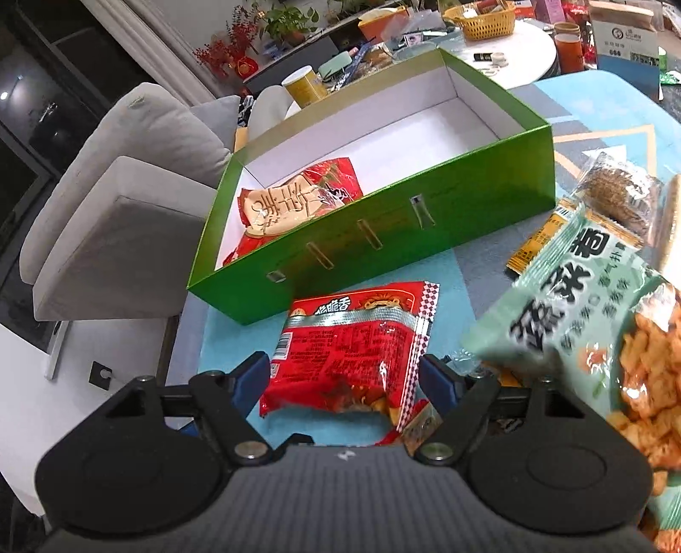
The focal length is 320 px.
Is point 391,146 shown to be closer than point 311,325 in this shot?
No

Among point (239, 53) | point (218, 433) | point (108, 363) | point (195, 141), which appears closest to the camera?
point (218, 433)

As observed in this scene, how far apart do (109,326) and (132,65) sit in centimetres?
173.4

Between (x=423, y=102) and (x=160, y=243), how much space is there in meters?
0.429

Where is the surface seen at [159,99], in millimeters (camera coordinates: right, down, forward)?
(-278, -277, 359)

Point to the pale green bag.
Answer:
[575, 323]

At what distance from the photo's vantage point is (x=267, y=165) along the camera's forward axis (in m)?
0.361

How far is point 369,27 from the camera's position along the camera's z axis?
76.3cm

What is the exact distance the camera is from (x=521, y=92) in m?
0.257

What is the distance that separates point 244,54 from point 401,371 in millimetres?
2349

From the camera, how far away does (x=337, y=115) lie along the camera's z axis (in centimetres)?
31.7

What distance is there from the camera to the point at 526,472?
44mm

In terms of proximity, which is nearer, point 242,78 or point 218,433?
point 218,433

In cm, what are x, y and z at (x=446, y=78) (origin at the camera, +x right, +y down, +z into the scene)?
(11.2, -22.3, 28.0)

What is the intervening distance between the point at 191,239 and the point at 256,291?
12.36 inches

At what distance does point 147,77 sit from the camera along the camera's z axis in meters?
1.475

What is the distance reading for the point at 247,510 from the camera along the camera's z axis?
38 mm

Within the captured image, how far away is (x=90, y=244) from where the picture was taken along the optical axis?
0.352 m
